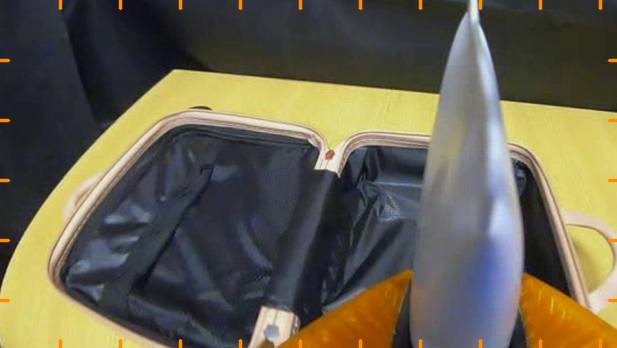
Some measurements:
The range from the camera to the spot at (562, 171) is 41.1 cm.
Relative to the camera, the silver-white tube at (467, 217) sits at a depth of 7.4 cm.
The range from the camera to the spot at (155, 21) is 63.0 cm.
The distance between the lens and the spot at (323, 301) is 30.0 cm.
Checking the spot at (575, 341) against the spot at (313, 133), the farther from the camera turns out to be the spot at (313, 133).
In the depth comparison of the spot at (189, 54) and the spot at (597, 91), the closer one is the spot at (597, 91).
